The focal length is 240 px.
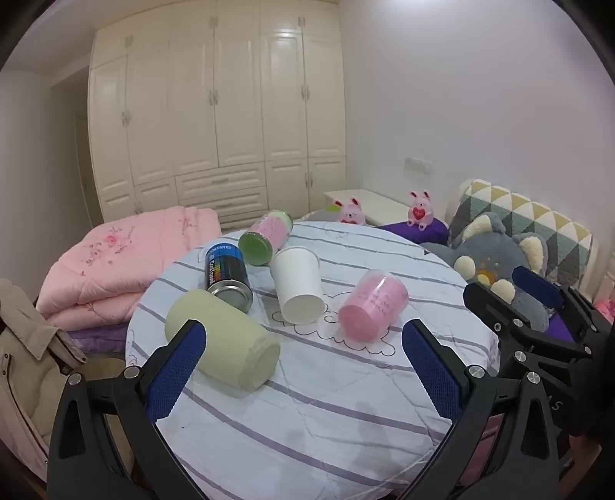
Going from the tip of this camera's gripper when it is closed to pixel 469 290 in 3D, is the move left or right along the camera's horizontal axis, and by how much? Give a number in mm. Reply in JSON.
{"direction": "right", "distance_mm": 103}

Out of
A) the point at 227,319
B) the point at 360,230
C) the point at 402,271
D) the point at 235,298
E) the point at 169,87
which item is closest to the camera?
the point at 227,319

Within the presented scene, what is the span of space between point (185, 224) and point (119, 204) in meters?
1.075

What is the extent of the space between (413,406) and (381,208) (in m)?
1.408

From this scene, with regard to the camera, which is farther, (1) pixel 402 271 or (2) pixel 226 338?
(1) pixel 402 271

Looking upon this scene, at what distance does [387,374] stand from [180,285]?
335mm

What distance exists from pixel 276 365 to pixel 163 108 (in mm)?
2052

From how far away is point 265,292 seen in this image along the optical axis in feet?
1.137

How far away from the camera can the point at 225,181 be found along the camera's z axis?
1870 mm

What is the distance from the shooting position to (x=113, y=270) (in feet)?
2.214

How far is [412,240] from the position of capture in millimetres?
853

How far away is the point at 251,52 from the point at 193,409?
223.3cm

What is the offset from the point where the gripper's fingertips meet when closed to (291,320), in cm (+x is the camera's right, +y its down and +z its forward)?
(-1.2, 4.6, 14.7)

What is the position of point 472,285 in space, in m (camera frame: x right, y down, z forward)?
(0.103, 0.019, 0.116)

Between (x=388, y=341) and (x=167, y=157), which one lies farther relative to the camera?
(x=167, y=157)

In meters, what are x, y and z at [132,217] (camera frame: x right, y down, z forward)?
(-1.114, -0.238, 1.260)

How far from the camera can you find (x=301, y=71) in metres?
1.625

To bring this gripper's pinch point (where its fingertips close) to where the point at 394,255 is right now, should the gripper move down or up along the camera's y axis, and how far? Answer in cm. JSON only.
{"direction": "up", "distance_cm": 3.0}

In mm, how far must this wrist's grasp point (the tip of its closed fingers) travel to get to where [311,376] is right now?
121

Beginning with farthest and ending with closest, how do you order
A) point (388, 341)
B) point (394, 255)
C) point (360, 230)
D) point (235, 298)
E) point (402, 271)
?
point (360, 230), point (394, 255), point (402, 271), point (235, 298), point (388, 341)

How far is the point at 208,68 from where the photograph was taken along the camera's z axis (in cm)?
137.5

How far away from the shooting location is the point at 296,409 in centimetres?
18.0

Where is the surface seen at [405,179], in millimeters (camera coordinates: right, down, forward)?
(699, -496, 1443)

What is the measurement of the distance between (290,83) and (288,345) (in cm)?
210.1

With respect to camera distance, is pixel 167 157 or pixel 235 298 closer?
pixel 235 298

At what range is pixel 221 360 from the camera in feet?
0.594

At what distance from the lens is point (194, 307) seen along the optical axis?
209mm
